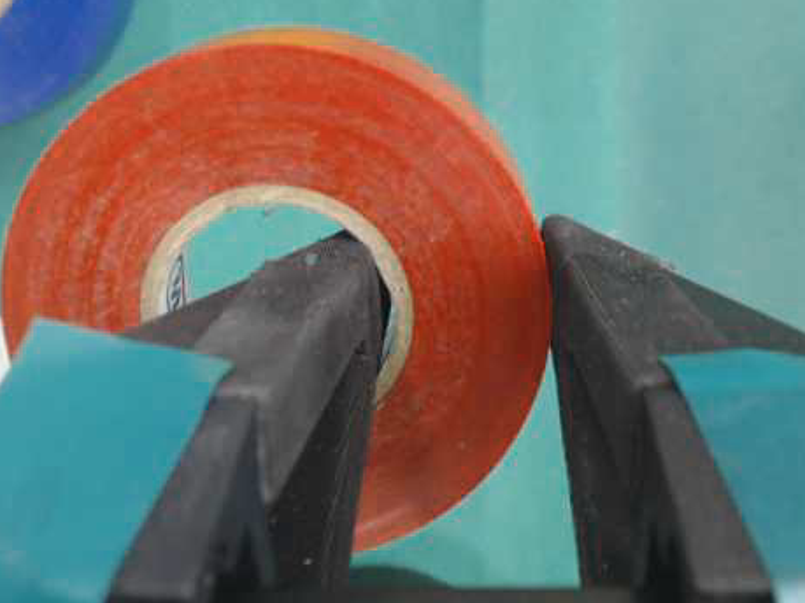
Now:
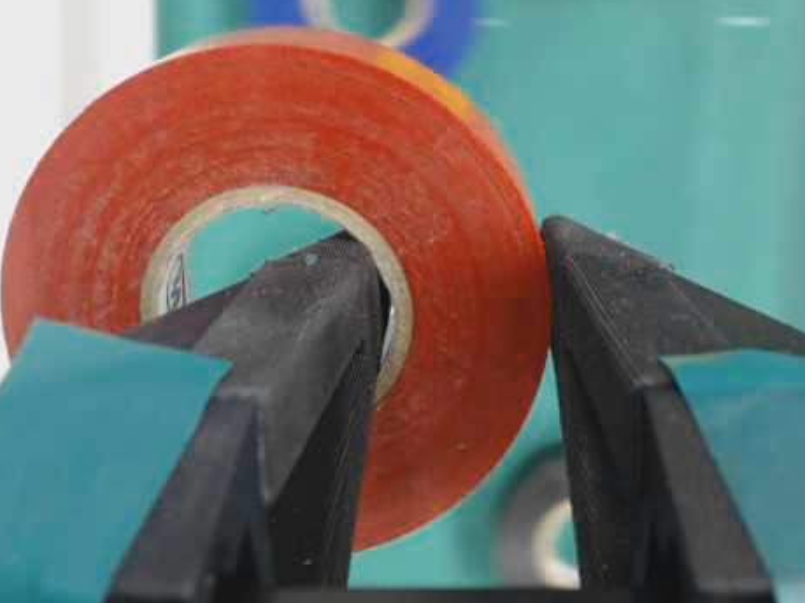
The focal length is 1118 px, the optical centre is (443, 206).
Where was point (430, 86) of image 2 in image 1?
moved
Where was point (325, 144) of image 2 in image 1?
moved
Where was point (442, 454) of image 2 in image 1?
moved
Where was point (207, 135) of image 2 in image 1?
moved
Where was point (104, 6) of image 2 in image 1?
out of view
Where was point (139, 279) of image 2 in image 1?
moved
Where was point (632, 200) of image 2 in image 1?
hidden
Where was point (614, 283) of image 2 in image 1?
on the gripper
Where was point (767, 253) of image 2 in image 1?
hidden
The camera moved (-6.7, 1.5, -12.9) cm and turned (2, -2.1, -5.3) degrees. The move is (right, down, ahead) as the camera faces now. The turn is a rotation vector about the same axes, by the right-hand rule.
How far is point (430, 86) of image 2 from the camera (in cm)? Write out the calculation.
Same point in image 1: it moved, so can't triangulate
Estimated depth ≈ 14.2 cm
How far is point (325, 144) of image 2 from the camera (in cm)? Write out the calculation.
Same point in image 1: it moved, so can't triangulate
Estimated depth ≈ 13.9 cm
